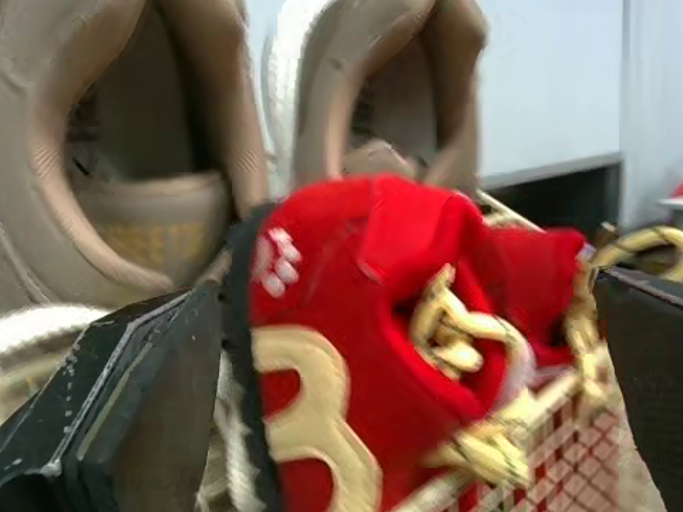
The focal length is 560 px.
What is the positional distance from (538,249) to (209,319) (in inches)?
5.21

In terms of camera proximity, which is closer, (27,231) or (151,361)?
(151,361)

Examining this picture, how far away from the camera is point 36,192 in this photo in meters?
0.135

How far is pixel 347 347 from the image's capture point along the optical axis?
13.7 centimetres

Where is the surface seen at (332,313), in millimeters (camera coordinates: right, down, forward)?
(-2, 14, 137)

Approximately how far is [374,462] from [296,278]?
50mm

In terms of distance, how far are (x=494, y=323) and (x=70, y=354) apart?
4.33 inches

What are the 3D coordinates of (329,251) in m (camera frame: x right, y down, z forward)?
(-0.003, -0.001, 0.137)

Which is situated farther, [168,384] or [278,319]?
[278,319]

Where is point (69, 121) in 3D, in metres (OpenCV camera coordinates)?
(-0.075, -0.037, 0.155)

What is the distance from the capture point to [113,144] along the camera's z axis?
0.542ft

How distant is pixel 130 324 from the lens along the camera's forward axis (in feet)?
0.241

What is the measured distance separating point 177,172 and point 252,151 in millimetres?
25

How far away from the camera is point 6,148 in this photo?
13.4 cm

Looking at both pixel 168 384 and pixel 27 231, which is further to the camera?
pixel 27 231

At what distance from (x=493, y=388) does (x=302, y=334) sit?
0.052m

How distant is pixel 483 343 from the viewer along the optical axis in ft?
0.492

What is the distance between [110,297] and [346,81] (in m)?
0.120

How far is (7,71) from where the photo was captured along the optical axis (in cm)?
12.6

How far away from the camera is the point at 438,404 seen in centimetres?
13.2

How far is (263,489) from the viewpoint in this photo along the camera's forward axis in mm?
161
